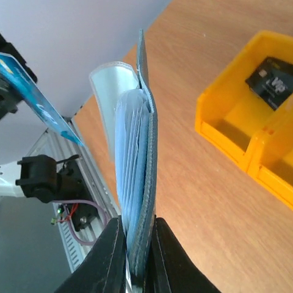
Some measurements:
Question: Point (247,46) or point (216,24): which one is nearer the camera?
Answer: Point (247,46)

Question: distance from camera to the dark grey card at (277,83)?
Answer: About 0.361 meters

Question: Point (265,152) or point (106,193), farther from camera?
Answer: Point (106,193)

